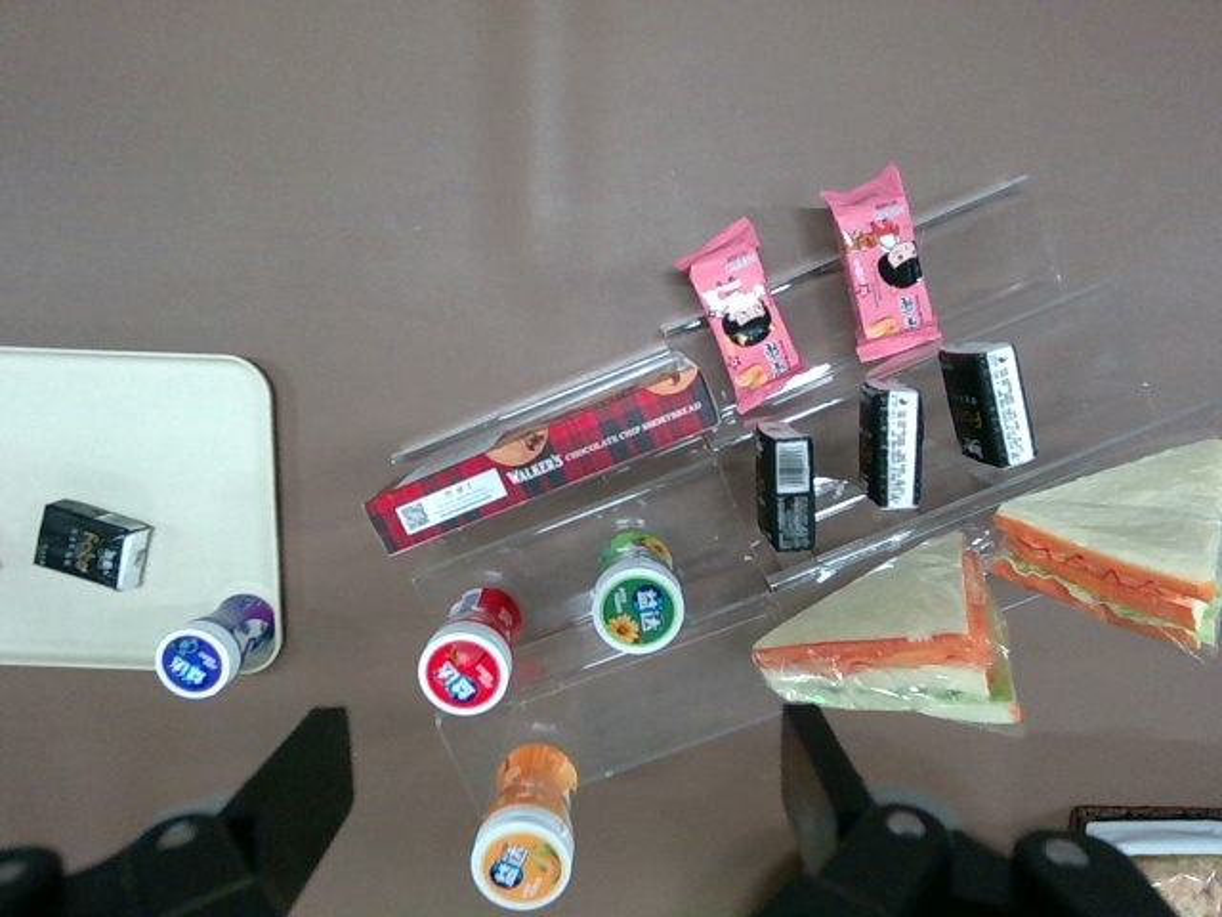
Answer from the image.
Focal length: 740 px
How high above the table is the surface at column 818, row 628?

around 175 mm

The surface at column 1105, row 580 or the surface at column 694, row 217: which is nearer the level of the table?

the surface at column 694, row 217

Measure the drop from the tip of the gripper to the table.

around 438 mm

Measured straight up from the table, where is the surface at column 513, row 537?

around 24 mm

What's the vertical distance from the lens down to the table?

around 582 mm

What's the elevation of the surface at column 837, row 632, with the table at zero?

around 189 mm

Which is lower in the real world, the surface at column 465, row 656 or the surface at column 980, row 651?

the surface at column 465, row 656

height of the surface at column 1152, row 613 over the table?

around 239 mm

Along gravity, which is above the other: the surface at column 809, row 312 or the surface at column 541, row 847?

the surface at column 541, row 847

